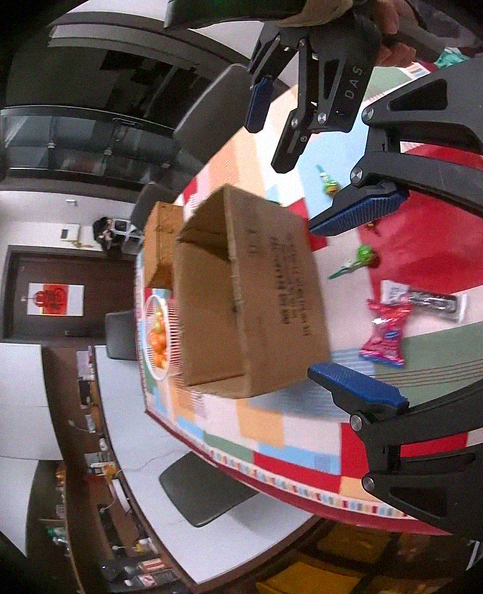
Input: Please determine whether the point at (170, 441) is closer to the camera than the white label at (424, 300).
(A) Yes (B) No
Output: B
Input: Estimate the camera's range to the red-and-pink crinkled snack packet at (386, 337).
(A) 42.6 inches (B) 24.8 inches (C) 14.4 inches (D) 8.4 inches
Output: D
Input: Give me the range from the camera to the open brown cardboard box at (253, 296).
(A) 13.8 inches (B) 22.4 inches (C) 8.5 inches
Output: C
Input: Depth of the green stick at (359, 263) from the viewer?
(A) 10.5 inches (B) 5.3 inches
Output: A
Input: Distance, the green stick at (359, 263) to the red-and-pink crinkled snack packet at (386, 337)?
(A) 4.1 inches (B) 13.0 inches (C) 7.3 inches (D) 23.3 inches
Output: A
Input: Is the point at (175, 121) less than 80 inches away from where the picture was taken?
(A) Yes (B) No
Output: A
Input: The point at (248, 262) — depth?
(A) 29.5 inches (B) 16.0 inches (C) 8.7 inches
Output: C
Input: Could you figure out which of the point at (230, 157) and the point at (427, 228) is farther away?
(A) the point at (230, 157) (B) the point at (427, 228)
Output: A
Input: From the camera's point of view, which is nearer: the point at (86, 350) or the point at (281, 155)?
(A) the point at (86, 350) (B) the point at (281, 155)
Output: B
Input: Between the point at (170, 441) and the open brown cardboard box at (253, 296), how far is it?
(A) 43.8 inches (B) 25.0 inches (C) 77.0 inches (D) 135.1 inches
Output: C
